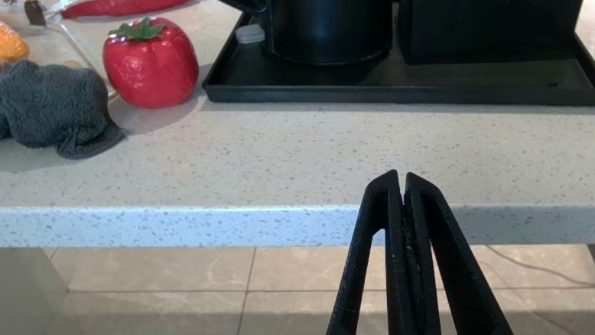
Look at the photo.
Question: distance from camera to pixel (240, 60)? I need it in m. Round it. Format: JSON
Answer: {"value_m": 0.52}

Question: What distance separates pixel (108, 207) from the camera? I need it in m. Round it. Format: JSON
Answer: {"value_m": 0.36}

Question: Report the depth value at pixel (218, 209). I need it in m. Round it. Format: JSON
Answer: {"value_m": 0.35}

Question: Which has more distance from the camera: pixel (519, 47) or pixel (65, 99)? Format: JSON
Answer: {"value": "pixel (519, 47)"}

